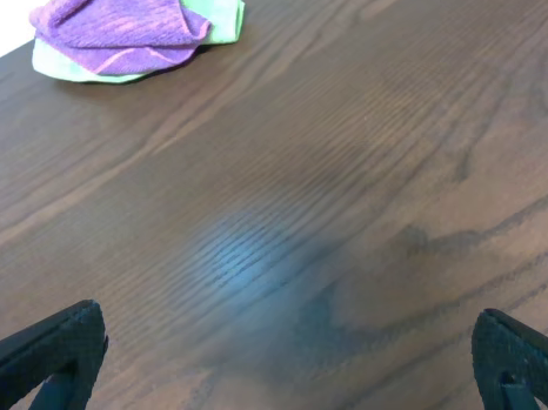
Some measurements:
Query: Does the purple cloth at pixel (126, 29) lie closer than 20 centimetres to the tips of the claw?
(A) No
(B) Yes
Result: (A) No
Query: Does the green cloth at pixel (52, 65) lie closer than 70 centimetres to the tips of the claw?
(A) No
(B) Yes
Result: (B) Yes
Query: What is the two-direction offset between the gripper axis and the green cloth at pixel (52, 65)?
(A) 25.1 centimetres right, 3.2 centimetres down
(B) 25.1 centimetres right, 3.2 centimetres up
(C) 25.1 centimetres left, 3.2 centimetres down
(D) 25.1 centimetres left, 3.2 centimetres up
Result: (D) 25.1 centimetres left, 3.2 centimetres up
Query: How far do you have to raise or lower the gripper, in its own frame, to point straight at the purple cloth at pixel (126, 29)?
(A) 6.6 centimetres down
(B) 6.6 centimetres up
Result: (B) 6.6 centimetres up
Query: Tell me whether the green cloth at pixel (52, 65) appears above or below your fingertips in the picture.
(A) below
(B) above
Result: (B) above
